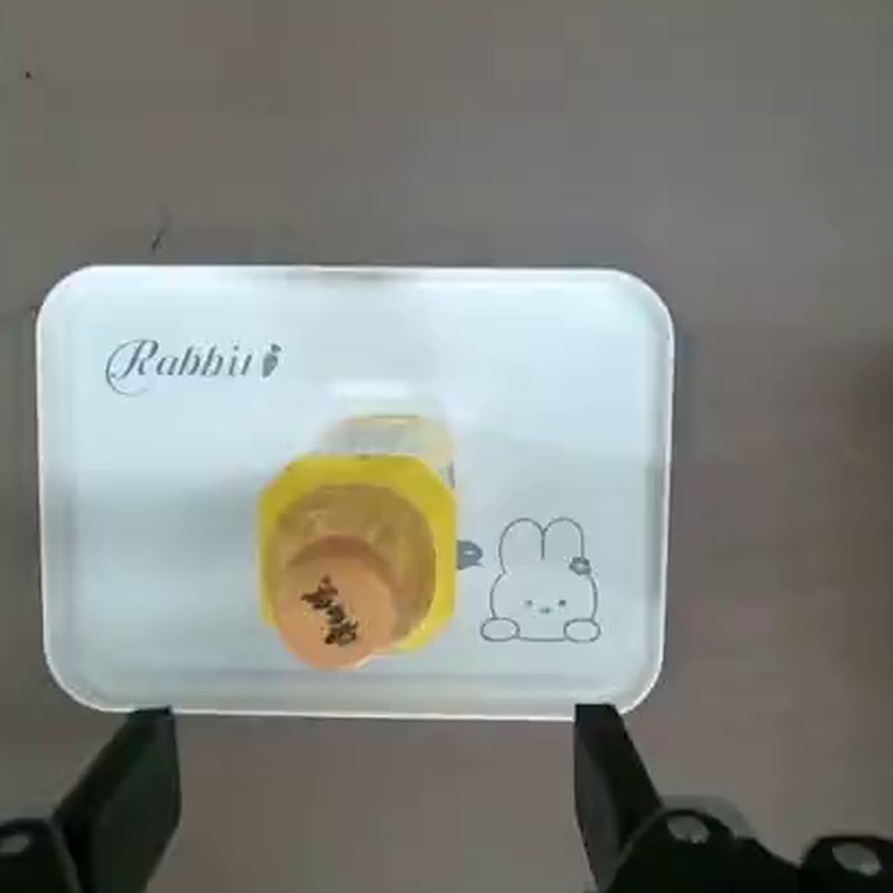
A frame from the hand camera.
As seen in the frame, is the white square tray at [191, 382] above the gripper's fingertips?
yes

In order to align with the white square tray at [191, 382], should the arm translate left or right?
left

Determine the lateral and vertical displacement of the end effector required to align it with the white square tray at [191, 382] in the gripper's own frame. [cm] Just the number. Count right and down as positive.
[-10.8, -4.8]

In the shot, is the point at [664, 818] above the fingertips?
no

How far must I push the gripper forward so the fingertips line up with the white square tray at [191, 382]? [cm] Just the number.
26.4

